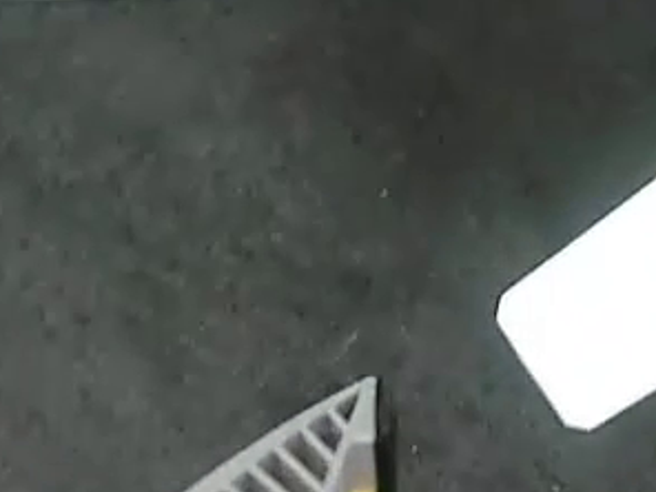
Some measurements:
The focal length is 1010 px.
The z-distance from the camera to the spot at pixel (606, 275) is 12.3 cm.
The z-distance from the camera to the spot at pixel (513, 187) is 15.4 cm.
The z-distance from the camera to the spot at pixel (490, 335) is 15.7 cm.
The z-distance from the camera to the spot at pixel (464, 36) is 15.3 cm.
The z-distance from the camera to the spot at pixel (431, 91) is 15.6 cm.
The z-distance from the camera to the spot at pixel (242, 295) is 16.7 cm.
